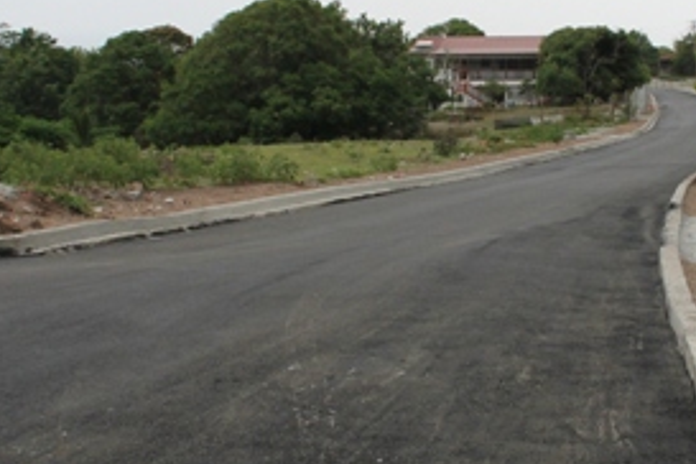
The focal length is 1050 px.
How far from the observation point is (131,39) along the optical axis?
65601mm

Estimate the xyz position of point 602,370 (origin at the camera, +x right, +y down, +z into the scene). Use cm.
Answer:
(147, 80, 599)

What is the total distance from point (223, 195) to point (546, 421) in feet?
47.5

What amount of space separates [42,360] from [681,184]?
18.2m

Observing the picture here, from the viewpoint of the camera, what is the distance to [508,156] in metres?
35.3

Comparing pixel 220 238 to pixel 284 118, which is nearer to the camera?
pixel 220 238

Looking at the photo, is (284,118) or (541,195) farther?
(284,118)

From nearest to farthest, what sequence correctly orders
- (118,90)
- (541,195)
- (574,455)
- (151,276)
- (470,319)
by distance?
(574,455) → (470,319) → (151,276) → (541,195) → (118,90)

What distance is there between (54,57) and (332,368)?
68776 millimetres

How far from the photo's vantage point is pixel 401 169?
27.9m

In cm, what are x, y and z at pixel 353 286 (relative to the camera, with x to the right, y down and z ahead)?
(5, 44, 863)

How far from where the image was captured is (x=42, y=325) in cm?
702

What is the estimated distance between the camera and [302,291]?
8366 mm

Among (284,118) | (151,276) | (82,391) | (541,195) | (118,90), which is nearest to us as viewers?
(82,391)

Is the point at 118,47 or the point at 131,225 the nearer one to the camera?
the point at 131,225

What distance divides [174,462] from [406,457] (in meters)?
0.92

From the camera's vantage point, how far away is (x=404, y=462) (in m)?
4.29

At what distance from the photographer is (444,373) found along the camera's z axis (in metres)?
5.77

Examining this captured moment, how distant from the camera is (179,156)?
21.1 metres

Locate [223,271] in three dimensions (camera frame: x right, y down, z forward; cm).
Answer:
(-111, 35, 964)

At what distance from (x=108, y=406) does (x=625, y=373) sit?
284cm

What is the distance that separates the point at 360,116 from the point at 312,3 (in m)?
7.21

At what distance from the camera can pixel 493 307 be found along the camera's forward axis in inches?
308
